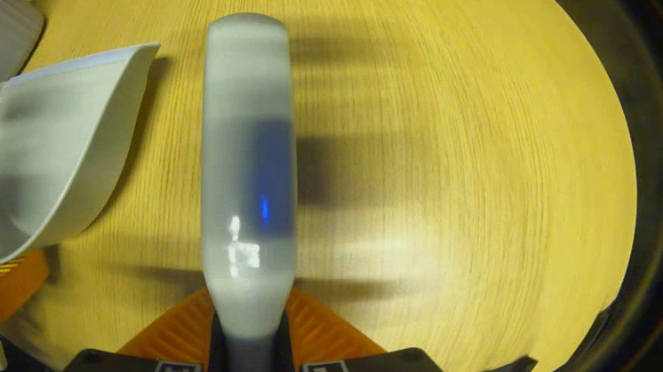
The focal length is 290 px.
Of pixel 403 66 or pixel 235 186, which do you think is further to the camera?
pixel 403 66

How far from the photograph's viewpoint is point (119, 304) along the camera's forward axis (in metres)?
0.13

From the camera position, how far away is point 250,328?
8.9cm

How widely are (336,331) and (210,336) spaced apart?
0.160ft

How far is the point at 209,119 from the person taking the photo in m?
0.09

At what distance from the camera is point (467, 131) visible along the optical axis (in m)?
0.16

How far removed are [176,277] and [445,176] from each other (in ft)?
0.55

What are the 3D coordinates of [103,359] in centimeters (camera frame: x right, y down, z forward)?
(-6.0, 6.2, 4.8)

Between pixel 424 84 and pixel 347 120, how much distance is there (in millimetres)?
59

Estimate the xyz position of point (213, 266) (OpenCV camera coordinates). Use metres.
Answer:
(-0.037, 0.031, 0.085)

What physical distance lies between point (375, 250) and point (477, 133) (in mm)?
103

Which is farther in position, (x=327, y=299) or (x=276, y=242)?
(x=327, y=299)

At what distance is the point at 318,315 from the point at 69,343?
0.704 feet

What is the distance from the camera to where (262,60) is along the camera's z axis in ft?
0.29

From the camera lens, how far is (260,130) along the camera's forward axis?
0.09 meters

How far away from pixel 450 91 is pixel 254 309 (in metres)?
0.17

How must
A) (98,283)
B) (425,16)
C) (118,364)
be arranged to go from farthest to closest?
(425,16) → (98,283) → (118,364)

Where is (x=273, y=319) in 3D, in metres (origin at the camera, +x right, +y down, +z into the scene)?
(-0.018, 0.056, 0.093)

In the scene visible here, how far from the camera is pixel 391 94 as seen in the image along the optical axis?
0.524 feet

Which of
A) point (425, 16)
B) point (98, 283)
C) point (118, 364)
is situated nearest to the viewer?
point (118, 364)

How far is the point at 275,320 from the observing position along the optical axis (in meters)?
0.10

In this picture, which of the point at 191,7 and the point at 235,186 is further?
the point at 191,7

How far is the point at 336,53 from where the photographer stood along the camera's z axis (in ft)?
0.53
